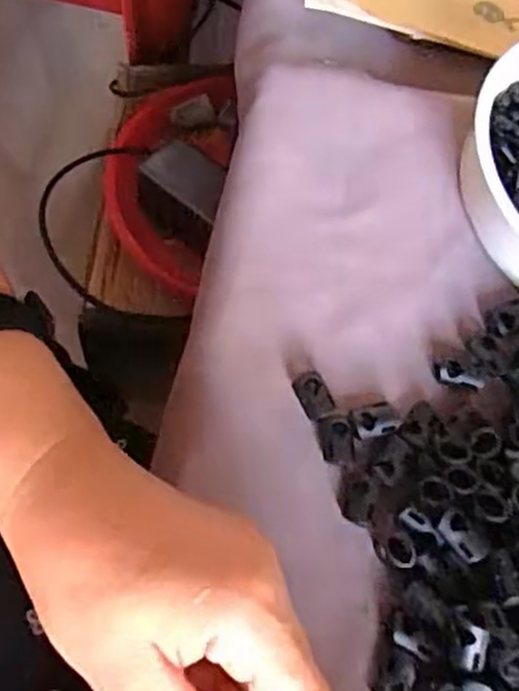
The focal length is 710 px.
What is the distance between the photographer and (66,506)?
244 mm

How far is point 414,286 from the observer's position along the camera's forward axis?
35.1 cm

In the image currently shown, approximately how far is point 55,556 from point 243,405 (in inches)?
4.52

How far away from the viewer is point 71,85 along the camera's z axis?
1149 millimetres

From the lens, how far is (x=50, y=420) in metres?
0.262

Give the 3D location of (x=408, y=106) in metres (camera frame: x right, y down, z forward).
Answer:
(0.081, -0.133, 0.383)

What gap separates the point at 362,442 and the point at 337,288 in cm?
7.0

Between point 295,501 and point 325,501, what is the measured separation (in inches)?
0.50

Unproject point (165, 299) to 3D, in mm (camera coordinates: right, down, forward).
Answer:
(-72, -37, 527)

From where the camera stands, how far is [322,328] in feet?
1.109

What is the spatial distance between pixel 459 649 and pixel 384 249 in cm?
16.4

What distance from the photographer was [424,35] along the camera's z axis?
408 millimetres

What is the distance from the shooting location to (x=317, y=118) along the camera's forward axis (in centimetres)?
36.9

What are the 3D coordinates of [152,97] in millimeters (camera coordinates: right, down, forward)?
(-98, -229, 613)

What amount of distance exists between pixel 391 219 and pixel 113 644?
22.6cm

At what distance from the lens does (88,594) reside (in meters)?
0.236

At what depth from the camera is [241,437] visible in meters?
0.327

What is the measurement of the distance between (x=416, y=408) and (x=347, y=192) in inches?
4.28
